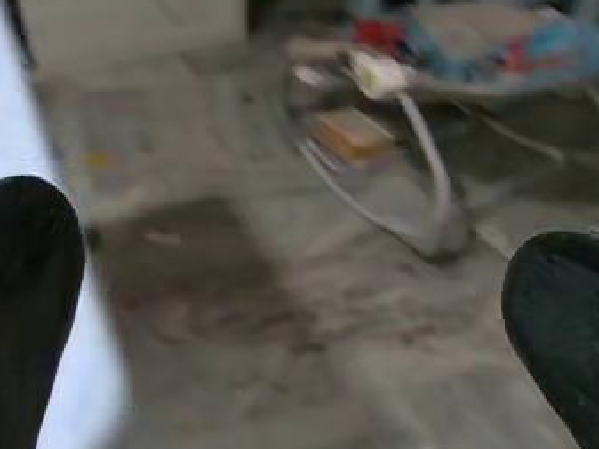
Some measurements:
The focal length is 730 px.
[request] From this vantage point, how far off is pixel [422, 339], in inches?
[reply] 44.7in
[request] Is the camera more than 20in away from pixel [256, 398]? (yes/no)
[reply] yes
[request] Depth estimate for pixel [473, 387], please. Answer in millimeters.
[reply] 1067mm
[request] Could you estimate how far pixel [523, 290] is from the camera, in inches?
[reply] 4.0in
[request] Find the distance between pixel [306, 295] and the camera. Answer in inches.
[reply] 47.4in
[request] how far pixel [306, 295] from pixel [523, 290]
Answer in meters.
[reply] 1.108m
